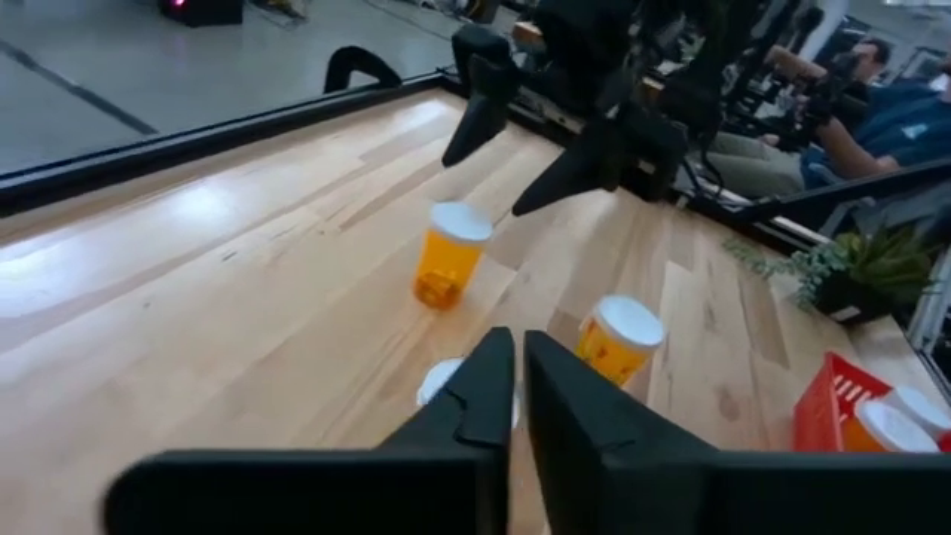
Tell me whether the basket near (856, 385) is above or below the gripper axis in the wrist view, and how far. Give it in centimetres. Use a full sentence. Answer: To line the gripper up with the basket in its own frame, it must move 15.3 centimeters down.
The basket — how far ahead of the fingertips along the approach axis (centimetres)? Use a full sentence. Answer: To be level with the basket, the gripper must still advance 22.0 centimeters.
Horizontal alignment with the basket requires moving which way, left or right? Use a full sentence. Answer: Horizontally, the basket is offset from the gripper to the right.
